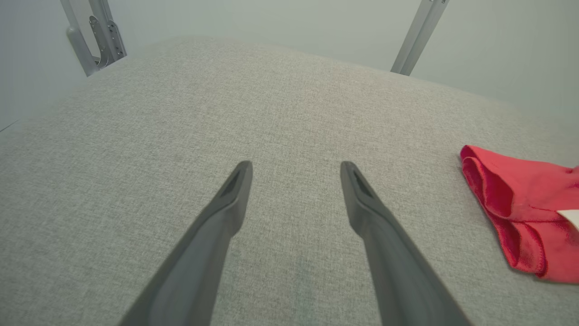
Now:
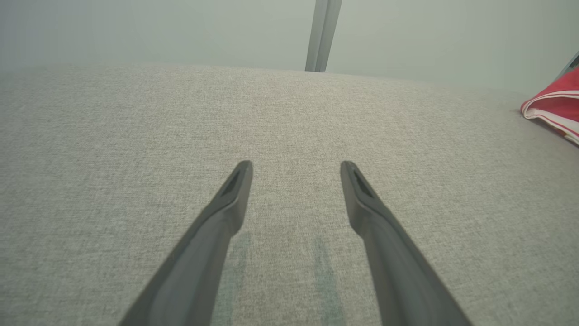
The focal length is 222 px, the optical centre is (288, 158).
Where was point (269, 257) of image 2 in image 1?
[376, 174]
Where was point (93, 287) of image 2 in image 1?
[280, 159]
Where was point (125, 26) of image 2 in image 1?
[253, 16]
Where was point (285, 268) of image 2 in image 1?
[386, 182]
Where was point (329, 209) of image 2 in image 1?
[417, 162]
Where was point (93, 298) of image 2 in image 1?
[280, 164]
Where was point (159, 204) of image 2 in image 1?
[309, 131]
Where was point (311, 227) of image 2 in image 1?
[404, 167]
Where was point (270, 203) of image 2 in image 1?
[377, 148]
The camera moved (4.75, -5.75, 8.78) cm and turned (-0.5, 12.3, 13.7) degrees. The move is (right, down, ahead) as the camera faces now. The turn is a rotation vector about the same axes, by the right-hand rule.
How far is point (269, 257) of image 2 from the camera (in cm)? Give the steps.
Match in image 1: (376, 174)
Lens distortion: small
Without the rotation = (376, 174) rotated by (0.5, -12.3, -13.7) degrees = (326, 157)
Shift in y = 157 − 257 = -100 px
Pixels from centre = 157 − 158 = -1 px
Depth = (focal length × move down − pixels from centre × move ahead) / shift = (222 × (-5.75) − (-1) × 8.78) / (-100) = (-1276.5 − (-8.78)) / (-100) = -1267.72 / (-100) = 12.7 cm
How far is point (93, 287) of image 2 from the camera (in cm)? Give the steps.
Match in image 1: (280, 159)
Lens distortion: too large to triangulate
Estimated depth ≈ 10.5 cm
